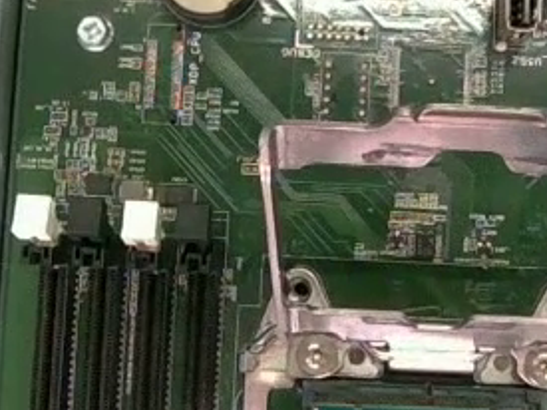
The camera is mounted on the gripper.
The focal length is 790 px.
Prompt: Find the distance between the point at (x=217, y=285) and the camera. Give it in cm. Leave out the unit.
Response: 16.7

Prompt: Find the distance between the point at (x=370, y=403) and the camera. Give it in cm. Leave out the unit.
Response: 15.7

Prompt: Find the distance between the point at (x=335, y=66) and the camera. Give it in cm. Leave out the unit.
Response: 16.8

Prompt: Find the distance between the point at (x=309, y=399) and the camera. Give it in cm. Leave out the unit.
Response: 15.8

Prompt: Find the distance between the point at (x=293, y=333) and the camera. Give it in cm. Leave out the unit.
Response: 16.3

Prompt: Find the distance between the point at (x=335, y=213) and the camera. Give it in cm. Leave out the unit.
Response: 16.7

